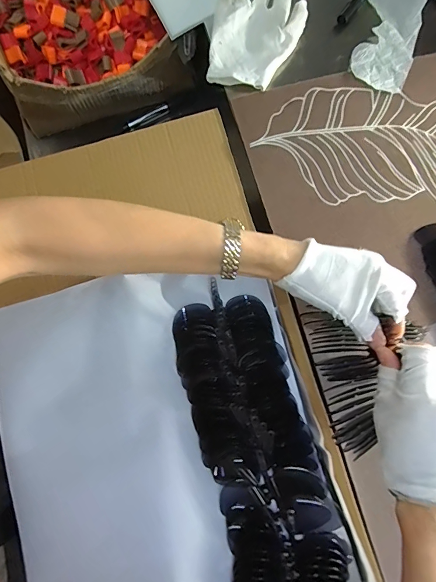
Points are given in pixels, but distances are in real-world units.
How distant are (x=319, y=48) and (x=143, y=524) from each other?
0.59 meters

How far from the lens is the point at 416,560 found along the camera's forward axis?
25.3 cm

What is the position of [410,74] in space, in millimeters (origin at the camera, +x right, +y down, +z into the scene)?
(243, -274, 470)

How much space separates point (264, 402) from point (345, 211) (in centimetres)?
23.4

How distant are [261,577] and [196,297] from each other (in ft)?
0.90

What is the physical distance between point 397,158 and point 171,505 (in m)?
0.46

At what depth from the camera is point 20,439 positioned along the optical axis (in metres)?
0.37

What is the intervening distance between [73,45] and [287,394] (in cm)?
58.3

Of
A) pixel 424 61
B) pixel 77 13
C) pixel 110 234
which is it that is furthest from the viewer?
pixel 77 13

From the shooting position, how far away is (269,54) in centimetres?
45.2

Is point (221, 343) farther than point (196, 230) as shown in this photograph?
Yes

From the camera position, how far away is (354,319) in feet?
1.06

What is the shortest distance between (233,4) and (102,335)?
446 mm

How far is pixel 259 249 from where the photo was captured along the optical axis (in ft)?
0.99

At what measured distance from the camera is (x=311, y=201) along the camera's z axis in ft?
1.40

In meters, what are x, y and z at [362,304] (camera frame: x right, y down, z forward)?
(0.123, 0.011, 0.317)

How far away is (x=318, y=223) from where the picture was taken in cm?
42.2

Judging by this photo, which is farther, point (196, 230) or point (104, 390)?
point (104, 390)

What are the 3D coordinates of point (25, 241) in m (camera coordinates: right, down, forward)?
(-0.137, -0.035, 0.252)

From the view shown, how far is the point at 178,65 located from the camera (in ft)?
1.77

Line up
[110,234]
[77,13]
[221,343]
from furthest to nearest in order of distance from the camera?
[77,13] > [221,343] > [110,234]

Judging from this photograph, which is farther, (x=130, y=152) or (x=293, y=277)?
(x=130, y=152)

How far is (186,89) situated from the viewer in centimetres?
59.4
